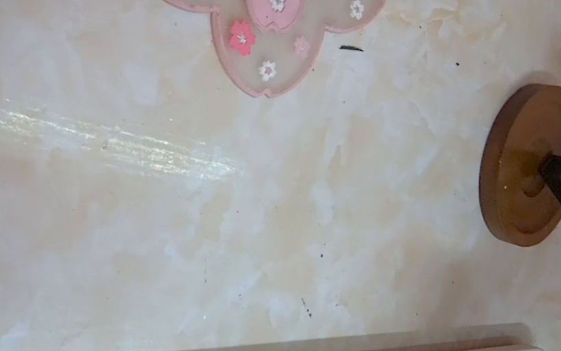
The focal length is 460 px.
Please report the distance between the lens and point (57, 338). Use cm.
18 centimetres

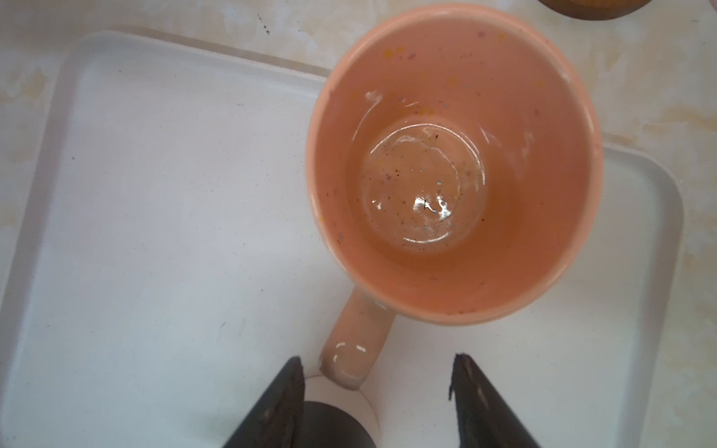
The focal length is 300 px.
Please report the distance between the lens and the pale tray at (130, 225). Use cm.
20 centimetres

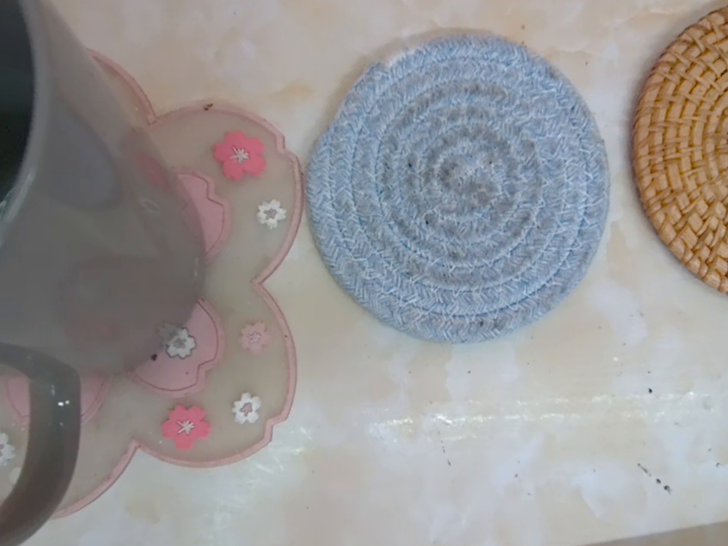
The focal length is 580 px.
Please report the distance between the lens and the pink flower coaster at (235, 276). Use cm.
21 centimetres

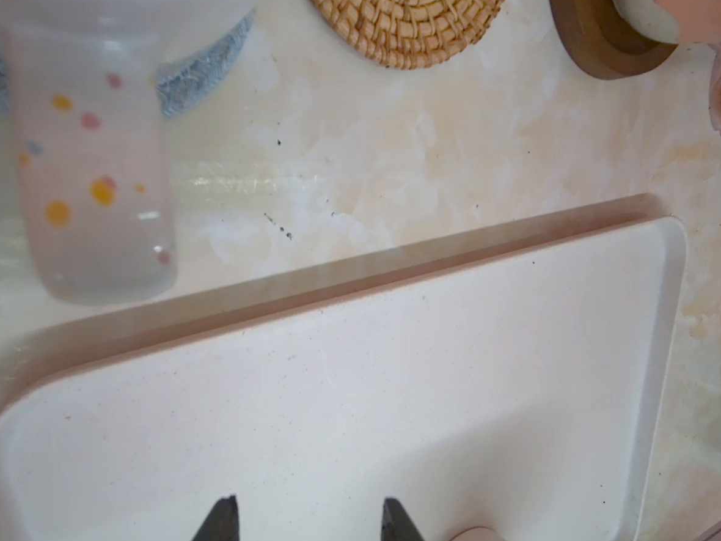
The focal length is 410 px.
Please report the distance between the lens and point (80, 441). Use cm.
13 centimetres

